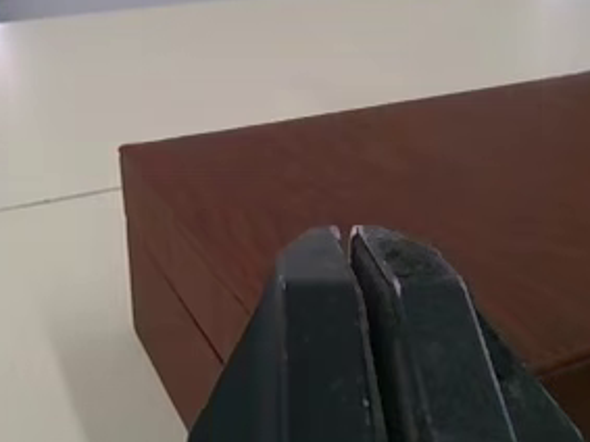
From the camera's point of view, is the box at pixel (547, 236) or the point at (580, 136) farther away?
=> the point at (580, 136)
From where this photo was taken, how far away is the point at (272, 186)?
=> 23.6 centimetres
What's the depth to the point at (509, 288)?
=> 19.8 centimetres
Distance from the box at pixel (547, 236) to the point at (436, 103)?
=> 11.1 centimetres
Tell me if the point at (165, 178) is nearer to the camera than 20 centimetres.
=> no
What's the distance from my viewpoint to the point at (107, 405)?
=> 28.0 centimetres
